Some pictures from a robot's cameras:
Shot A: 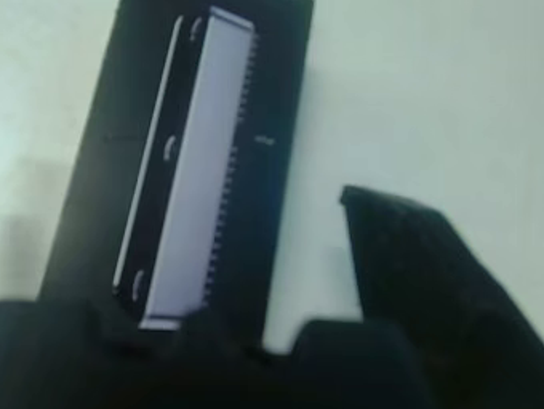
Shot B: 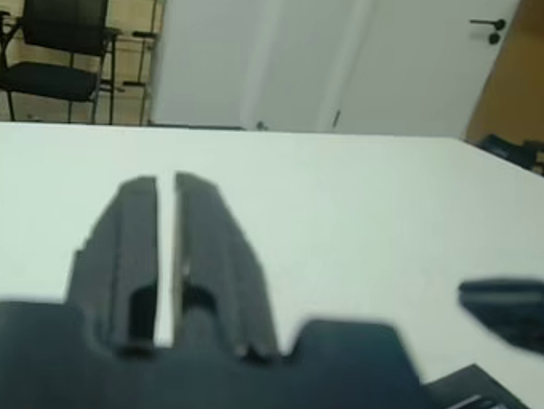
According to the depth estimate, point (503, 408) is twenty-seven centimetres from the camera.
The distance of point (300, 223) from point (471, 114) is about two hundred sixty-seven centimetres.
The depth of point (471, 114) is two hundred ninety-four centimetres.
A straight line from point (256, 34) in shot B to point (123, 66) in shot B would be eighty-seven centimetres long.
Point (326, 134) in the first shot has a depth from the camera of seventeen centimetres.
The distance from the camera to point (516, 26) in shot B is two hundred fifty-four centimetres.
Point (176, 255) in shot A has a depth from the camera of eleven centimetres.
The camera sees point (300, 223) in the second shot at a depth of fifty-three centimetres.
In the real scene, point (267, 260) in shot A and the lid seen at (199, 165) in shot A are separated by three centimetres, point to point.
